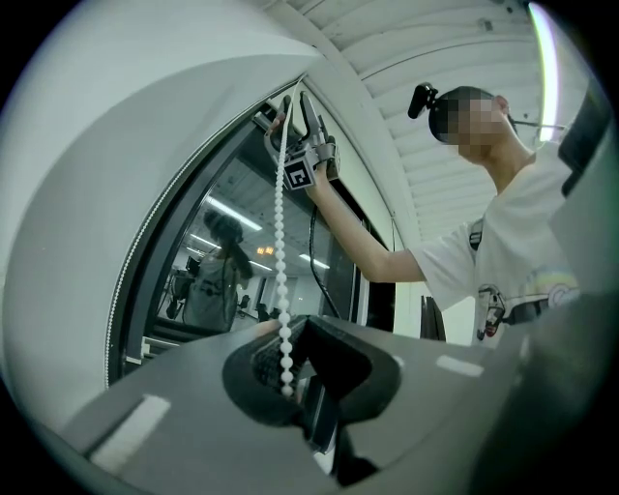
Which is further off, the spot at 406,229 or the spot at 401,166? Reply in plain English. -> It's the spot at 406,229.
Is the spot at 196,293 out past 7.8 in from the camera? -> Yep
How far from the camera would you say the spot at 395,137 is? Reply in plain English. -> 41.6 in from the camera.
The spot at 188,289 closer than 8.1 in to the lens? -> Nope
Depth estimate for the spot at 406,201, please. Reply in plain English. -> Looks like 60.8 in.
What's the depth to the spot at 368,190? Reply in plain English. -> I'd estimate 41.0 in.
